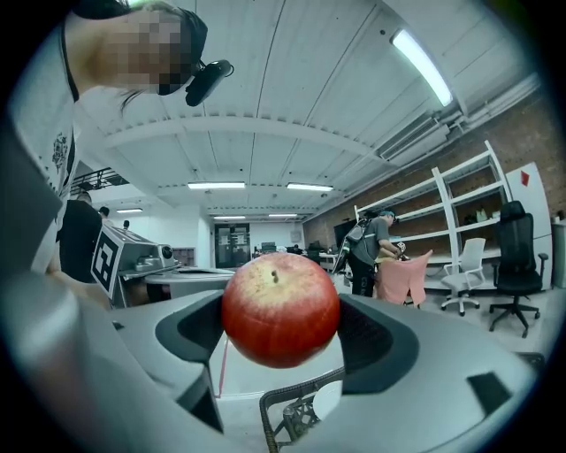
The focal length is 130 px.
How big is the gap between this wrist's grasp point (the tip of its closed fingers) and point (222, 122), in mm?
2117

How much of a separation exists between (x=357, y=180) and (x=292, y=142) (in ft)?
8.026

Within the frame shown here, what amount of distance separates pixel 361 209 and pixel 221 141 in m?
3.237

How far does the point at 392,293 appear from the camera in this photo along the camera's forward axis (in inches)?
41.36

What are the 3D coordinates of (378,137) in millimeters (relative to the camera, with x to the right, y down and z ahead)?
(1813, -1654, 1862)

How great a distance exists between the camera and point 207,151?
2.063 m

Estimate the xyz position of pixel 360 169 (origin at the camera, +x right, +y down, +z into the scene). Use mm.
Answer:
(2021, -1445, 2915)

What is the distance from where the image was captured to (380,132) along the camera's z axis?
1724mm

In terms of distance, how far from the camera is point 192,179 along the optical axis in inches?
110.74

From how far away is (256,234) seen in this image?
562.2 centimetres

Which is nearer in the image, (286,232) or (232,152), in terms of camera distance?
(232,152)

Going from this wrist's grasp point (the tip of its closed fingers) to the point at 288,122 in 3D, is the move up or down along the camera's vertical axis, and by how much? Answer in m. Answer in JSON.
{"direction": "up", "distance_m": 1.596}

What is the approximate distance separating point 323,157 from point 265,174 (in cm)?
139.6

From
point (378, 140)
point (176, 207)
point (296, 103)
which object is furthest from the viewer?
point (176, 207)

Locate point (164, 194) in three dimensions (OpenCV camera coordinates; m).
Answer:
(-3.366, -0.931, 3.045)

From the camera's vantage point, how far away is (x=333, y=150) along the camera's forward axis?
7.728 ft

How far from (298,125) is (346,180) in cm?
245.7

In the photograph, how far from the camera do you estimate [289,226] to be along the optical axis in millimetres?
6048

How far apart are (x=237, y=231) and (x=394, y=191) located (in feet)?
18.240

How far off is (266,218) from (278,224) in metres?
0.572

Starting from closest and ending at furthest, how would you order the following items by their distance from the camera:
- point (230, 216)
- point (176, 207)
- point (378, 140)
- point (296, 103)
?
1. point (296, 103)
2. point (378, 140)
3. point (176, 207)
4. point (230, 216)

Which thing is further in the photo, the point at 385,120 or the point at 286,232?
the point at 286,232

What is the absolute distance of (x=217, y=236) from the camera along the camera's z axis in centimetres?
527.6

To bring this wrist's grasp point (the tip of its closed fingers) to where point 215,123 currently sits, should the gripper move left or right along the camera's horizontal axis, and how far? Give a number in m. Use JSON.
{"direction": "left", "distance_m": 0.870}

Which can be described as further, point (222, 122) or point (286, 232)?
point (286, 232)

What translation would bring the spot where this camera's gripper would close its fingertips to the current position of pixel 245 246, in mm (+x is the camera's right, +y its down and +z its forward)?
(-1482, 795, 5354)

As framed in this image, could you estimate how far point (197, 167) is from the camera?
2.447m
